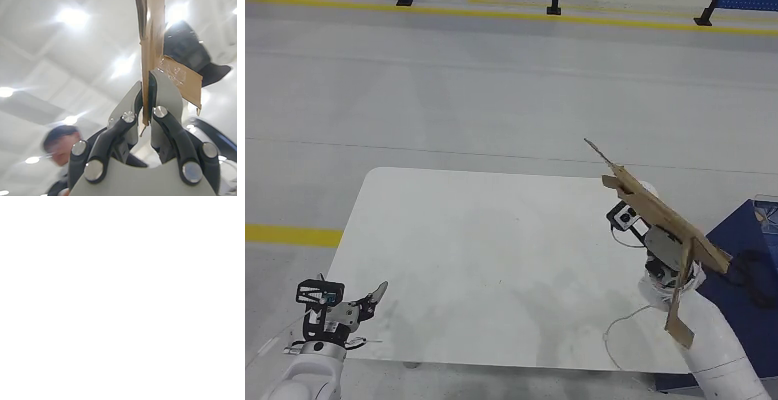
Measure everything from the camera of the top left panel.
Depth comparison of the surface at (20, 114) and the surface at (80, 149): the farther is the surface at (20, 114).
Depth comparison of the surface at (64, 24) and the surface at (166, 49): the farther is the surface at (64, 24).
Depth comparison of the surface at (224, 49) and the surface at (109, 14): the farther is the surface at (224, 49).
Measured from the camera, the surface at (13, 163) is 4.8 metres away.
